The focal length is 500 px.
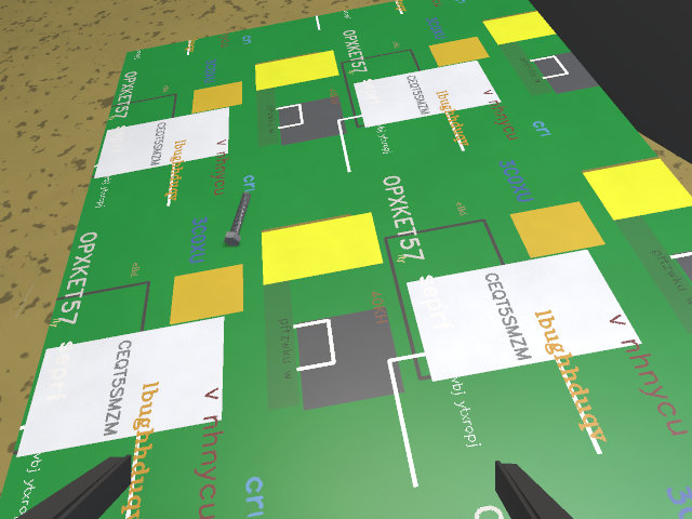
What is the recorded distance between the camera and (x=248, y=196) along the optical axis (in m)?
0.34

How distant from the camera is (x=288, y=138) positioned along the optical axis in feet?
1.27

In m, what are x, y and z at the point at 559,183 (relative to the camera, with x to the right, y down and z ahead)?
(0.136, -0.049, 0.322)

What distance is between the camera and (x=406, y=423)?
0.782ft

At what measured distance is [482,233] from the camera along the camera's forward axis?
12.00 inches

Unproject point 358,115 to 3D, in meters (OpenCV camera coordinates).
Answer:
(0.010, -0.113, 0.394)

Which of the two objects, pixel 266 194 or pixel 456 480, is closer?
pixel 456 480

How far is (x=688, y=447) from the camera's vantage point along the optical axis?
0.711 feet

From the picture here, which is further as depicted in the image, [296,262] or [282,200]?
[282,200]

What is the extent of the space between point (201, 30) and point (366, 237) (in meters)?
0.34

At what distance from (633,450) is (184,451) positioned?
0.20 m

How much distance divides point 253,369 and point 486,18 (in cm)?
38.3

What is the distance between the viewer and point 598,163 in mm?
329

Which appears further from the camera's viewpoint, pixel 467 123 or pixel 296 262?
pixel 467 123

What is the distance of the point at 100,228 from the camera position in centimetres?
35.0

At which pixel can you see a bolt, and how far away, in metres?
[238,222], 0.327 metres

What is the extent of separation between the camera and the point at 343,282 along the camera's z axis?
294mm

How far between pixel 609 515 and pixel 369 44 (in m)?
0.40
